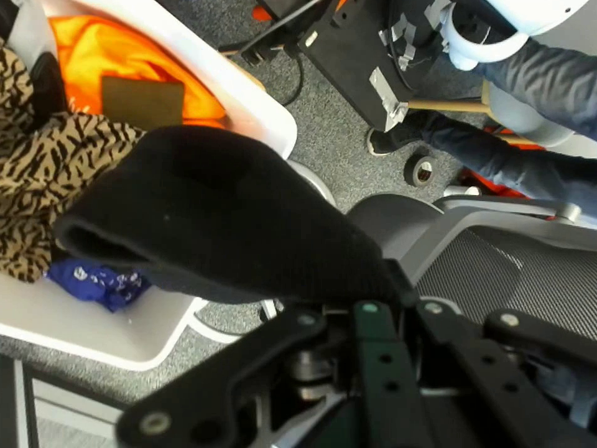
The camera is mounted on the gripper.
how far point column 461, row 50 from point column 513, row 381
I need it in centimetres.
53.7 cm
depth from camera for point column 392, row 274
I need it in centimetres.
15.1 cm
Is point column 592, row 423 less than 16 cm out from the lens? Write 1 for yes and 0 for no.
1
